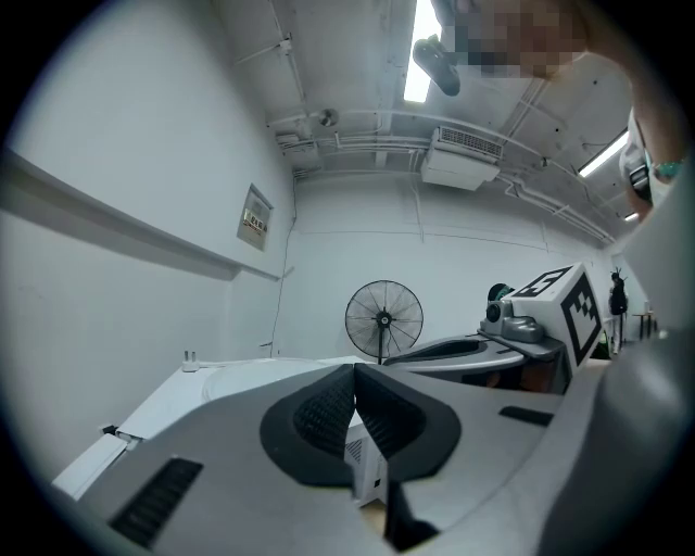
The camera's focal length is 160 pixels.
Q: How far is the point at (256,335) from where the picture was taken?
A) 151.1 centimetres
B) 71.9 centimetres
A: A
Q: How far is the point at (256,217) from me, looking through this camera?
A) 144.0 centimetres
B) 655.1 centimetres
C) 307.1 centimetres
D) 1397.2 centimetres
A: A
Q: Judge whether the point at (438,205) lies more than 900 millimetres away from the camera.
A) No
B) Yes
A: B
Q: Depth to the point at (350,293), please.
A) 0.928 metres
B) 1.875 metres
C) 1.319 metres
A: B
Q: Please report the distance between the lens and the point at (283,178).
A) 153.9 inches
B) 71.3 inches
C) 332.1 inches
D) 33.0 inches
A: B
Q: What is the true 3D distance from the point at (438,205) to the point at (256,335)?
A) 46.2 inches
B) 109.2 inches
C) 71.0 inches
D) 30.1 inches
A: B
